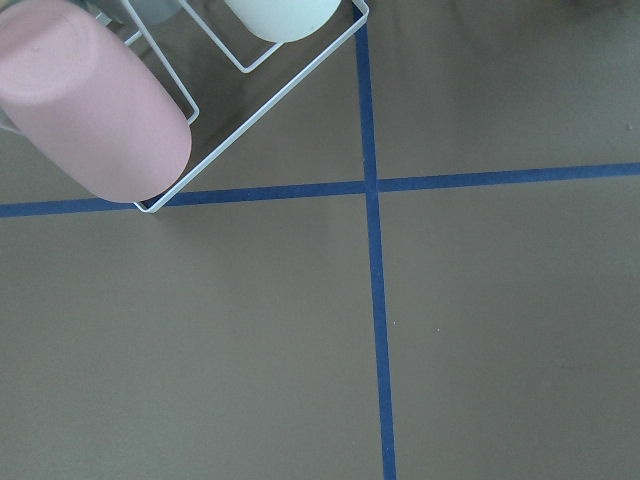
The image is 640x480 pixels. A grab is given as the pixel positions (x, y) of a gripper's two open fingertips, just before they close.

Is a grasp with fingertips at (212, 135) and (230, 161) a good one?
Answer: Yes

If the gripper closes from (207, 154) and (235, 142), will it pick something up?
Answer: No

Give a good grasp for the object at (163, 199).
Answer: [[221, 119], [261, 142]]

